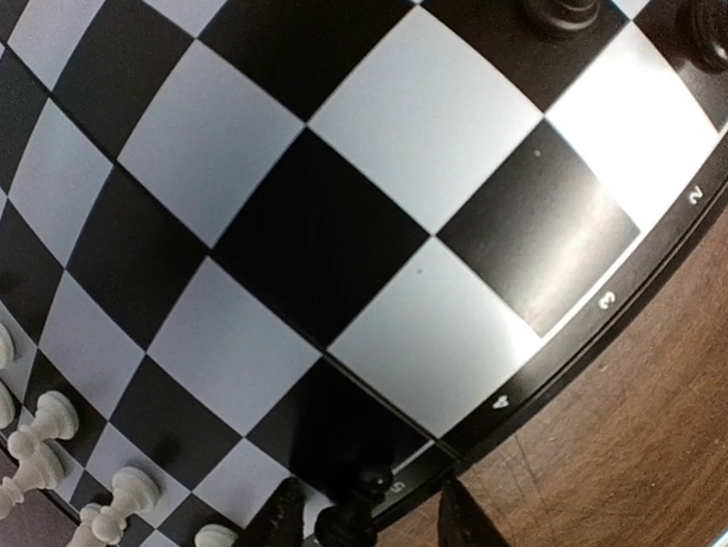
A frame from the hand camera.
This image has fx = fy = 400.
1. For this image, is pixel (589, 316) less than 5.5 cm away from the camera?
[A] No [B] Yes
[A] No
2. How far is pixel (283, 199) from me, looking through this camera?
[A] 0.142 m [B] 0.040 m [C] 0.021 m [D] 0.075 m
[D] 0.075 m
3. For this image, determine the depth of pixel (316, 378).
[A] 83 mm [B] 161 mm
[A] 83 mm
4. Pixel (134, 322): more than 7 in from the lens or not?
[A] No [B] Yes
[A] No
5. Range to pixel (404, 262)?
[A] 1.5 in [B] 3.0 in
[B] 3.0 in
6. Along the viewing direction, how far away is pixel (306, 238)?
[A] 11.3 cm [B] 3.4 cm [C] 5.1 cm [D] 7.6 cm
[D] 7.6 cm
